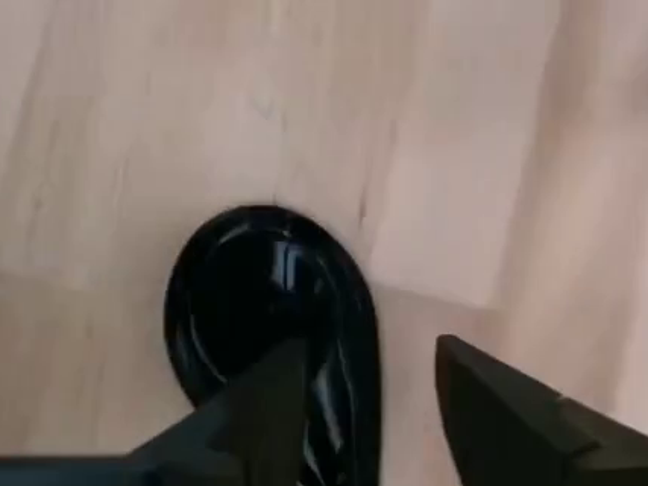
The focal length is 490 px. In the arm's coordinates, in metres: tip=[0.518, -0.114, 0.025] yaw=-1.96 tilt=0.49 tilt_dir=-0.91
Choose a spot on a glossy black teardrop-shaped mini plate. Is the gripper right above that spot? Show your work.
Glossy black teardrop-shaped mini plate: at (270, 309)
Where the gripper would land: (365, 359)
Error right in the image ≈ -0.022 m
Error up in the image ≈ 0.012 m
Image right, in the arm's axes = (cos(yaw), sin(yaw)) = (cos(-1.96), sin(-1.96)) = (-0.379, -0.925)
Image up, in the arm's axes = (-sin(yaw), cos(yaw)) = (0.925, -0.379)
Move = error right * image right + error up * image up = -0.022 * (-0.379, -0.925) + 0.012 * (0.925, -0.379) = (0.019, 0.016) m
Goal = tip + move = (0.518, -0.114) + (0.019, 0.016) = (0.537, -0.098) m
Length of the move = sqrt(0.019^2 + 0.016^2) = 0.025 m
Lined up (within 0.02 m)? 0.025 >= 0.02, so no
